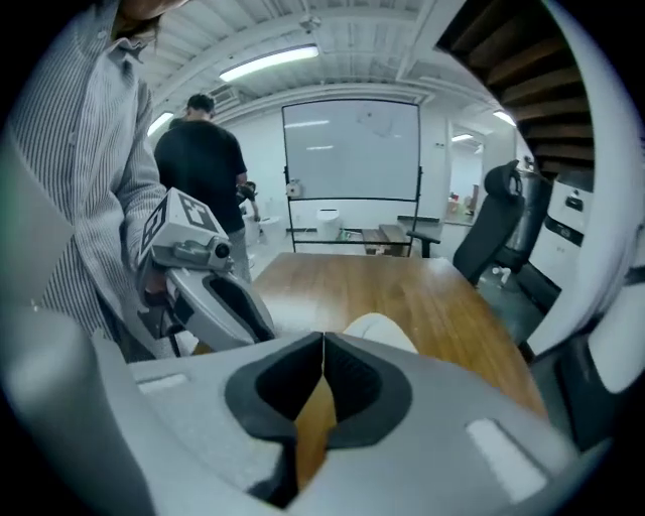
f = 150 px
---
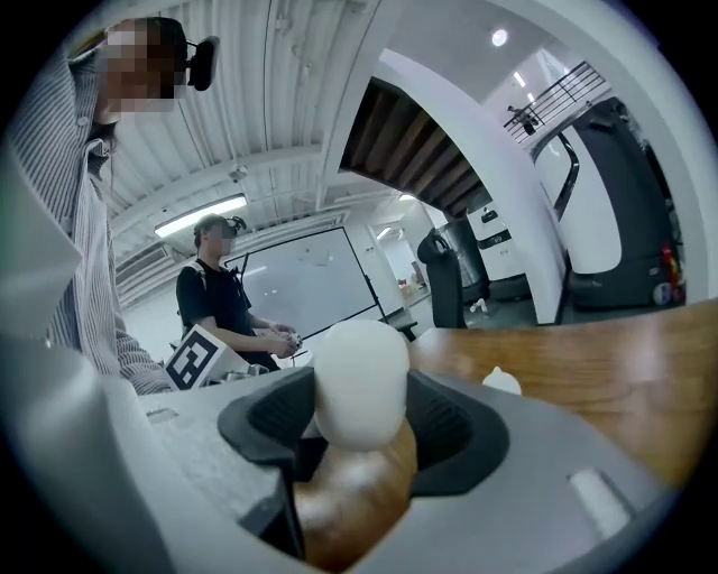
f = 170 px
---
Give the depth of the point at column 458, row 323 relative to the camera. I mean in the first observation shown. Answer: 0.226 m.
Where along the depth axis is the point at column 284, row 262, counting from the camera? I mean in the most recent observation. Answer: 1.427 m.
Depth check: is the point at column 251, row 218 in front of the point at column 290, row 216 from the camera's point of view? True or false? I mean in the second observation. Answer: True.
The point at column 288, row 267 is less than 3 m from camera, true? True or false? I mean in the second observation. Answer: True.
